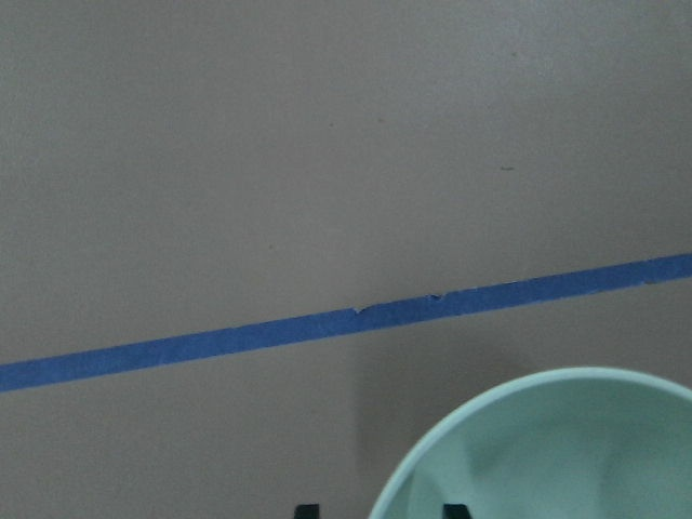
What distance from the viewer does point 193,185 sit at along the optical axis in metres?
0.204

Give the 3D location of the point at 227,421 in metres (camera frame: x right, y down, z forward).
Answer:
(-0.044, 0.059, 0.187)

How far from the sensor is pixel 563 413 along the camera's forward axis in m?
0.175

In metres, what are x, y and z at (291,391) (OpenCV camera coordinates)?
(-0.021, 0.049, 0.190)

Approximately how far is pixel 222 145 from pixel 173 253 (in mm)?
49

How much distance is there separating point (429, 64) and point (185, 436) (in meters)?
0.182

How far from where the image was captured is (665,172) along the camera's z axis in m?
0.214

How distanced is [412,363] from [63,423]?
13.1 centimetres

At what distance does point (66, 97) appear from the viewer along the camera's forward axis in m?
0.209

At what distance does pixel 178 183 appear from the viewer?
0.204 meters

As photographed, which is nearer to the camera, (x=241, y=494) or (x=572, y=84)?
(x=241, y=494)

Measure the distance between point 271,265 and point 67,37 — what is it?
0.134 m

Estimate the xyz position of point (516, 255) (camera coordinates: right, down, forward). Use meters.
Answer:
(0.069, -0.003, 0.204)

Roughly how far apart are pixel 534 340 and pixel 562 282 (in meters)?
0.026

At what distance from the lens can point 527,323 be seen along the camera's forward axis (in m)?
0.199

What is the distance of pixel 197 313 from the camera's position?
0.636 ft

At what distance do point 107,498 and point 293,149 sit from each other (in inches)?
5.88

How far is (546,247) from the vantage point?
0.673 feet

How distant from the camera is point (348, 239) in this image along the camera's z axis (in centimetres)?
20.2

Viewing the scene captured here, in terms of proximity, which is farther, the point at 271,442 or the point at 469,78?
the point at 469,78
